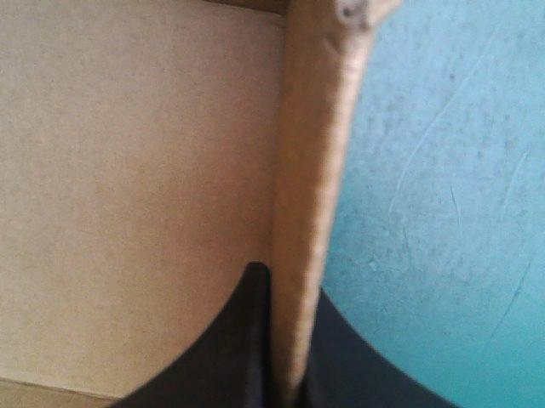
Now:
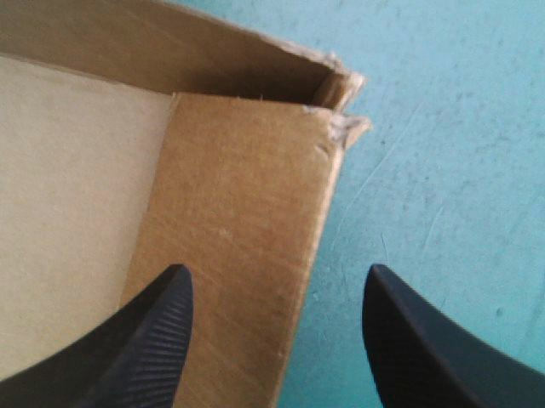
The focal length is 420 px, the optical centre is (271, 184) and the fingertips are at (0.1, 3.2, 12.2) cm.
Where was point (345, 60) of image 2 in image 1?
out of view
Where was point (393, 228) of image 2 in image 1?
[466, 180]
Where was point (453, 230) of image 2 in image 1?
[540, 180]
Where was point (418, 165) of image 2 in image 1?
[496, 102]
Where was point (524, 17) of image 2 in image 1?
out of view
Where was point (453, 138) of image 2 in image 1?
[539, 66]
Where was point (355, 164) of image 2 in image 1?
[418, 104]
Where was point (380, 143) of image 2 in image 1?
[448, 77]
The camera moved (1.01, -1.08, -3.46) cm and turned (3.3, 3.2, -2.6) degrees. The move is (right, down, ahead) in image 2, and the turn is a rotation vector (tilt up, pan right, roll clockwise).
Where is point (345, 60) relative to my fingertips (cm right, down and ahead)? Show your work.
Same point in image 1: out of view, so can't triangulate
Depth ≈ 22.5 cm
Right of the camera = (x − centre x) × depth ÷ focal length = (345 − 271) × 22.5 ÷ 420 = 4.0 cm
Down from the camera = (y − centre y) × depth ÷ focal length = (60 − 184) × 22.5 ÷ 420 = -6.6 cm
From the fingertips = (right, down, depth) − fingertips = (4.0, -6.6, 22.5) − (0.1, 3.2, 12.2) = (3.9, -9.8, 10.3) cm
Between the fingers? no
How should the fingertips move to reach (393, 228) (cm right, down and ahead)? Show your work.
Same point in image 1: (466, 180)
Lens distortion: small
With the camera's turn undone = (466, 180) rotated by (-3.3, -3.2, 2.6) degrees = (438, 212)
Parallax in x = 438 − 393 = 45 px
Pixels from centre = 438 − 271 = 167 px
Depth = (focal length × move right − pixels from centre × move ahead) ÷ parallax = (420 × 1.01 − 167 × (-3.46)) ÷ 45 = (424.2 − (-577.82)) ÷ 45 = 1002.02 ÷ 45 = 22.3 cm
Right of the camera = (x − centre x) × depth ÷ focal length = (393 − 271) × 22.3 ÷ 420 = 6.5 cm
Down from the camera = (y − centre y) × depth ÷ focal length = (228 − 184) × 22.3 ÷ 420 = 2.3 cm
From the fingertips = (right, down, depth) − fingertips = (6.5, 2.3, 22.3) − (0.1, 3.2, 12.2) = (6.4, -0.9, 10.1) cm
Between the fingers? no
